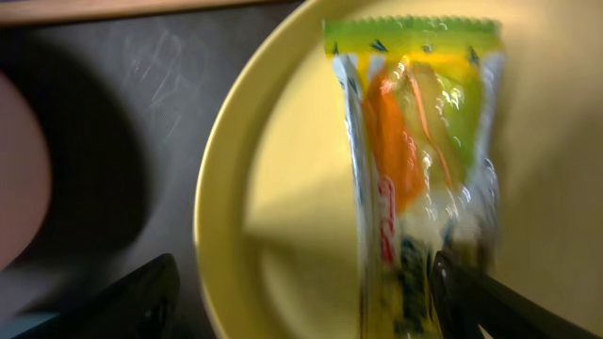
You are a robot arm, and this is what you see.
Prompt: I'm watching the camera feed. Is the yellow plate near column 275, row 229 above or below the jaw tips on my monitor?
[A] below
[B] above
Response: B

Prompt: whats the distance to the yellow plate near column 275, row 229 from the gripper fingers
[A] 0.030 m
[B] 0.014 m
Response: A

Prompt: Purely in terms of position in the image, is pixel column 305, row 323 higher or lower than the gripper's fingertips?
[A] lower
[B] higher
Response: A

